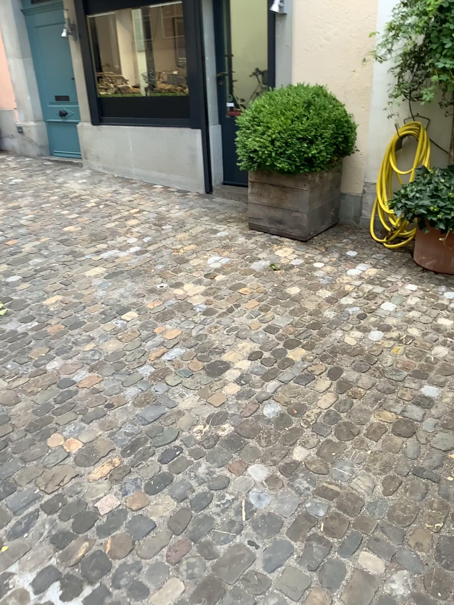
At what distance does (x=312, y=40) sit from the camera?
13.8 feet

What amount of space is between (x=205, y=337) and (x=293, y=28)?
302 cm

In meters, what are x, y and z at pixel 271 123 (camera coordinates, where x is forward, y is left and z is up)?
(3.74, -0.34, 1.29)

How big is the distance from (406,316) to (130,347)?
1.63m

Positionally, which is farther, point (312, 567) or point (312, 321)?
point (312, 321)

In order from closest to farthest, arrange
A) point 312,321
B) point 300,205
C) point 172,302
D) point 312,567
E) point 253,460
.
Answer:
1. point 312,567
2. point 253,460
3. point 312,321
4. point 172,302
5. point 300,205

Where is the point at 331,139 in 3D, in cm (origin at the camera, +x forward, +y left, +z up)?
(373, -78, 116)

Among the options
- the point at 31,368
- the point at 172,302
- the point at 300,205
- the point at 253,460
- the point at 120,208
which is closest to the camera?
the point at 253,460

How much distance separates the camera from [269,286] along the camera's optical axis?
3402mm

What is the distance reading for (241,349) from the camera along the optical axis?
2703mm

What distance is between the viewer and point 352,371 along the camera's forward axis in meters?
2.52

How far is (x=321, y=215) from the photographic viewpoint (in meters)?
4.18

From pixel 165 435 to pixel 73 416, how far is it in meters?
0.44

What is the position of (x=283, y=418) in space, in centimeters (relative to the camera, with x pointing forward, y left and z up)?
(221, -25, -54)

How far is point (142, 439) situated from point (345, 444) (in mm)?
838

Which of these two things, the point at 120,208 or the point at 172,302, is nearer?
the point at 172,302

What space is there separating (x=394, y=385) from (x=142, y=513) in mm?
1311

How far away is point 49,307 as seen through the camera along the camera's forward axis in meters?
3.17

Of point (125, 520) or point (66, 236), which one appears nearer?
point (125, 520)

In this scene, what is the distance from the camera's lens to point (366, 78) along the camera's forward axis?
4004mm

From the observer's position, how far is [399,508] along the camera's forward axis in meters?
1.75

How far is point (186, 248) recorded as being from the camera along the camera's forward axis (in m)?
4.01

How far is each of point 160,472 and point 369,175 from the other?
10.6ft
